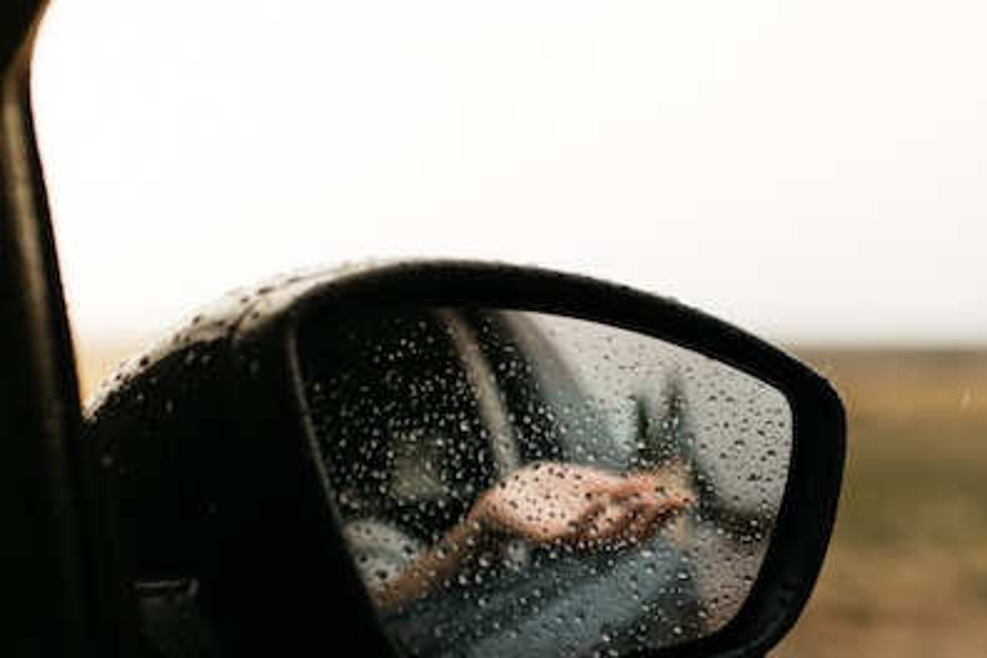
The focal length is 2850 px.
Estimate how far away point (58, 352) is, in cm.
89.9
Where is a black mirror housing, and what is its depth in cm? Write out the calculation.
Location: (287, 502)
Opposite edges: (123, 524), (841, 464)
Size in the image = √((841 − 123)² + (524 − 464)²) = 721 px
True size ≈ 23.0 cm
Depth = focal length × true size ÷ size in the image = 2850 × 23.0 ÷ 721 = 90.9 cm
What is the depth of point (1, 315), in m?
0.881
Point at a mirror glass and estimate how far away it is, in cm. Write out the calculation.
Location: (542, 482)
Opposite edges: (312, 427), (771, 532)
Size in the image = √((771 − 312)² + (532 − 427)²) = 471 px
True size ≈ 16.5 cm
Depth = focal length × true size ÷ size in the image = 2850 × 16.5 ÷ 471 = 99.8 cm
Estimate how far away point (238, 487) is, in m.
0.865
